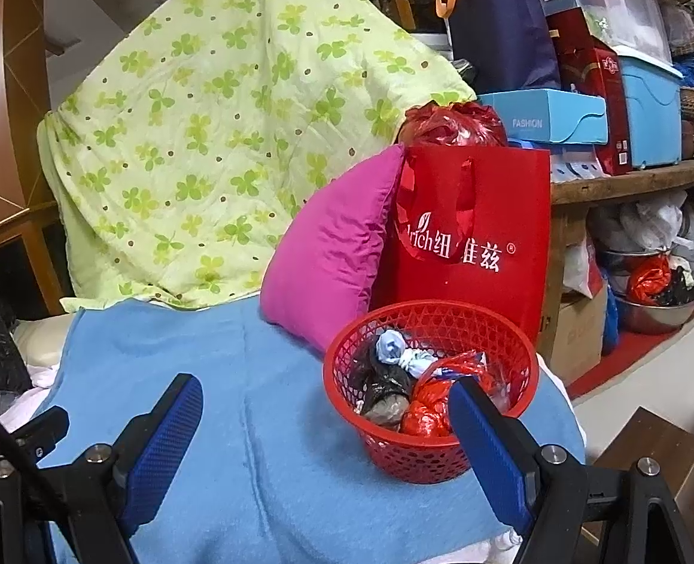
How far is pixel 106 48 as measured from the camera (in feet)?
9.651

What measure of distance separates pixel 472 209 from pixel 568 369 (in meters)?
0.757

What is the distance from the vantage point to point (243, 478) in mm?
417

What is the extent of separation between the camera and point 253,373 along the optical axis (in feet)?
2.092

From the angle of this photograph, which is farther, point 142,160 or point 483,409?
point 142,160

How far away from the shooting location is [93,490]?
2.52 inches

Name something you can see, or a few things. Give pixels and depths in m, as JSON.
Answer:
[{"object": "basket", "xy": [427, 453], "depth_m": 0.324}, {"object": "trash", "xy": [406, 381], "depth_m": 0.382}]

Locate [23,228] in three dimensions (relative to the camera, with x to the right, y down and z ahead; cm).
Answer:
(-109.5, -17.9, 87.9)

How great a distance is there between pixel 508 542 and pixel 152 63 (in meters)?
1.608

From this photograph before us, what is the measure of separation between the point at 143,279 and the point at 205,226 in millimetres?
281

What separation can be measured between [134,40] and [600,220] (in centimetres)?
185.9

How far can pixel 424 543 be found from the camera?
33.6 cm

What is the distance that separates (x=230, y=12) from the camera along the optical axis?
105.3 cm

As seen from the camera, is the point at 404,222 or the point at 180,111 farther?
the point at 180,111

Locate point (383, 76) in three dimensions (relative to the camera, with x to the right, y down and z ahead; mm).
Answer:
(95, -489, 782)

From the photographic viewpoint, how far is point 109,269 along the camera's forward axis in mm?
1150

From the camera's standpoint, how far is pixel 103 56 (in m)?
2.978

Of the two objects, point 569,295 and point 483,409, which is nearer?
point 483,409
